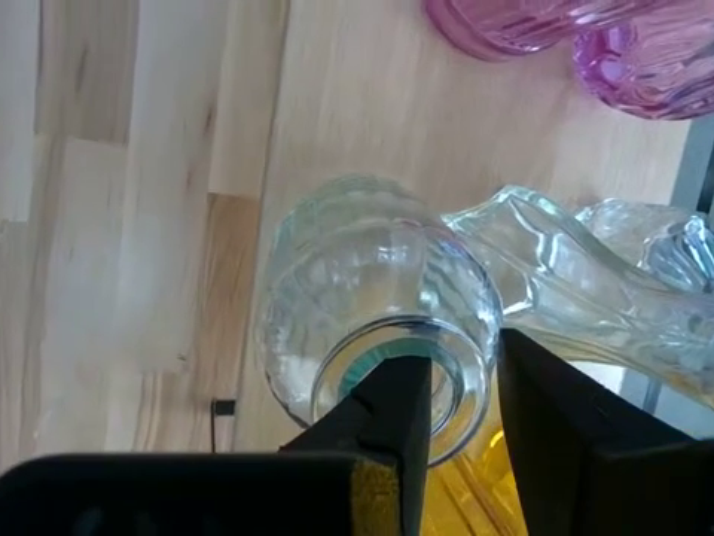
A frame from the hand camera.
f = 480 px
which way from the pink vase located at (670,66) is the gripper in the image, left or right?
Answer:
Left
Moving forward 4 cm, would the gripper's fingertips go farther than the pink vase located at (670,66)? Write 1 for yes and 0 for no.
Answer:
0
